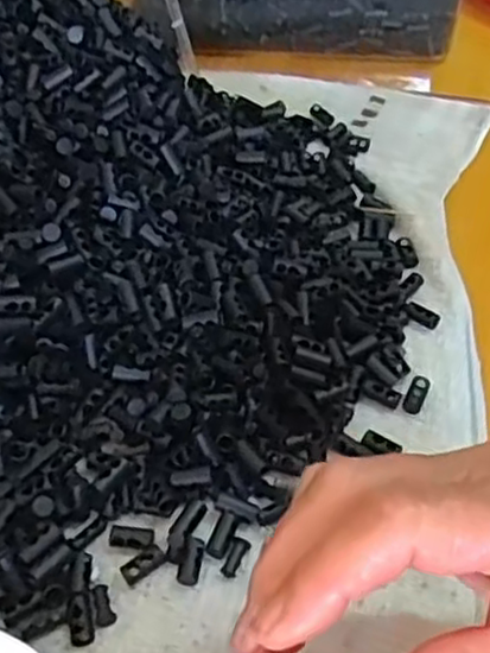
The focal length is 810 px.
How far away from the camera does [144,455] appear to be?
357 mm

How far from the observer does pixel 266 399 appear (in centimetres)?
37.0

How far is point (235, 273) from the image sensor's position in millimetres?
402

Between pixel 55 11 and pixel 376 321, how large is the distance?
0.260 meters

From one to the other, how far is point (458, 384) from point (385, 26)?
32.1 cm

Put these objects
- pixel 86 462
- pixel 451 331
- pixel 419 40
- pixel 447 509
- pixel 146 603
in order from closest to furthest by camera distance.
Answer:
pixel 447 509, pixel 146 603, pixel 86 462, pixel 451 331, pixel 419 40

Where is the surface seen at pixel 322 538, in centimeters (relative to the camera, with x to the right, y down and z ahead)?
(2.0, 5.6, 21.1)

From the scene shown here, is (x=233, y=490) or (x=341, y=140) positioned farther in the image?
(x=341, y=140)

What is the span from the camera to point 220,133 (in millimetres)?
480

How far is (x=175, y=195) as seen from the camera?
1.430 feet

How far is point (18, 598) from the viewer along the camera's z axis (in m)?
0.326

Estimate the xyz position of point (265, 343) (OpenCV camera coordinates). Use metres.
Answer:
(0.010, 0.008, 0.387)

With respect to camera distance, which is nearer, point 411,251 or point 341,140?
point 411,251

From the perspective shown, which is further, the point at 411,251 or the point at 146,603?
the point at 411,251

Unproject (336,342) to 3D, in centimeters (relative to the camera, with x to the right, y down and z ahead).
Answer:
(4.5, 0.8, 39.4)

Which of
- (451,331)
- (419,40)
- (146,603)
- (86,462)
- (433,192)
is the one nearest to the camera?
(146,603)

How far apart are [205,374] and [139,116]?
16.4 cm

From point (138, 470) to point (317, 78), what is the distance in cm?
35.7

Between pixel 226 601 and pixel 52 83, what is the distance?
288mm

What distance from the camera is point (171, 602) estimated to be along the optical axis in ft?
1.077

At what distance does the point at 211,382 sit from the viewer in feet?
1.215

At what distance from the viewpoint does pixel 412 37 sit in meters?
0.596

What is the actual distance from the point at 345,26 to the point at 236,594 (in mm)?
436
